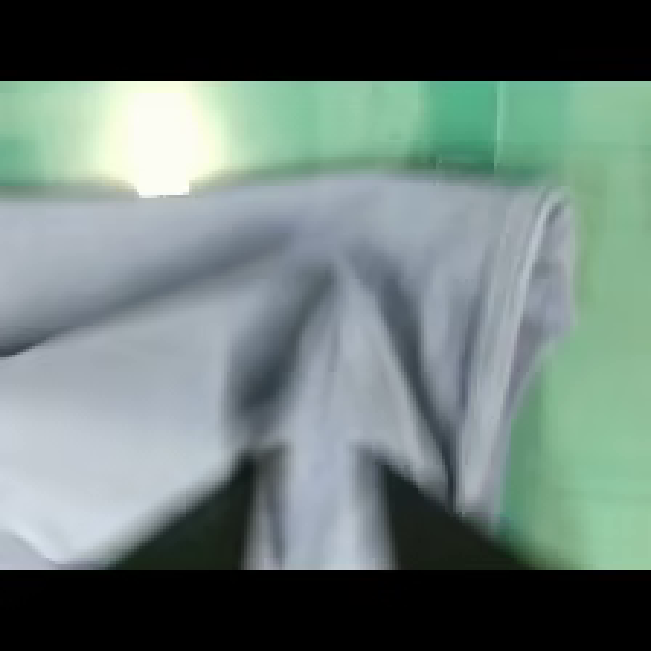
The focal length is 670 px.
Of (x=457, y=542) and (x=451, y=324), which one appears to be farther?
(x=451, y=324)

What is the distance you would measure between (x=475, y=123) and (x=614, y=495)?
0.15 m

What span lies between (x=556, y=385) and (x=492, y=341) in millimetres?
35

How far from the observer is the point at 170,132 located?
9.66 inches

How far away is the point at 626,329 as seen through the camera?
240 millimetres

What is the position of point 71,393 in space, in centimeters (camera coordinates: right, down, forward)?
(-8.4, 1.3, 26.6)

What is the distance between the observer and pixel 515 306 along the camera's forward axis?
9.12 inches

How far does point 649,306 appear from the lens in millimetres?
236

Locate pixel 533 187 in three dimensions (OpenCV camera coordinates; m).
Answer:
(0.083, -0.058, 0.222)

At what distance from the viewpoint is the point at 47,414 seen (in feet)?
0.89

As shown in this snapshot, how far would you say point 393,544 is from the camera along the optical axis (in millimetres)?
113

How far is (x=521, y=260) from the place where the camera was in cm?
22.6

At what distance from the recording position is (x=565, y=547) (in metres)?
0.27

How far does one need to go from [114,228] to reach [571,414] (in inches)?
7.37

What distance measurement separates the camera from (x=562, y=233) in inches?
8.86

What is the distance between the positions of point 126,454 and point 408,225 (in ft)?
0.47

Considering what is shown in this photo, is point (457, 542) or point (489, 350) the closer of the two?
point (457, 542)

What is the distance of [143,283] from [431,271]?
108mm

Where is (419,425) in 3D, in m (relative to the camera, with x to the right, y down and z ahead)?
(0.053, 0.025, 0.255)
